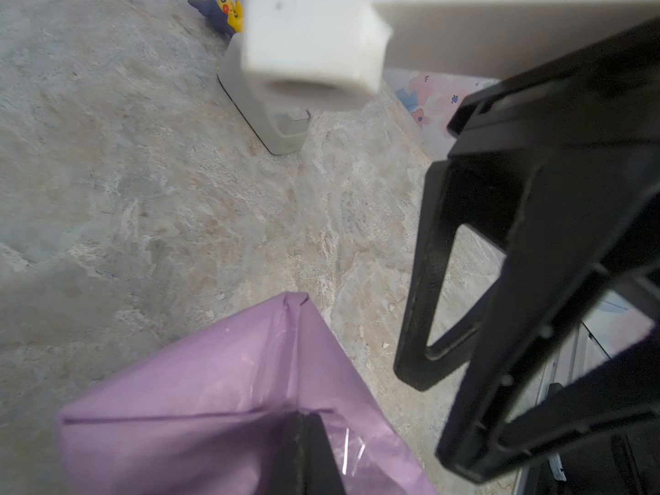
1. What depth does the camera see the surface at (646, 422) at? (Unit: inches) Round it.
3 inches.
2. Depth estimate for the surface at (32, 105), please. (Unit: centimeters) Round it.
It's about 22 centimeters away.
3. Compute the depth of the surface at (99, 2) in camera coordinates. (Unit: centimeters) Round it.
30 centimeters or so.
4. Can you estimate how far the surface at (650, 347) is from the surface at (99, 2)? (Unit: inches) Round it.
Approximately 18 inches.
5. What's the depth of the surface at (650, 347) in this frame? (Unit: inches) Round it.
The surface at (650, 347) sits about 3 inches away.
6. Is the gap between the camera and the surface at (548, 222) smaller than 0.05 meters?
nope
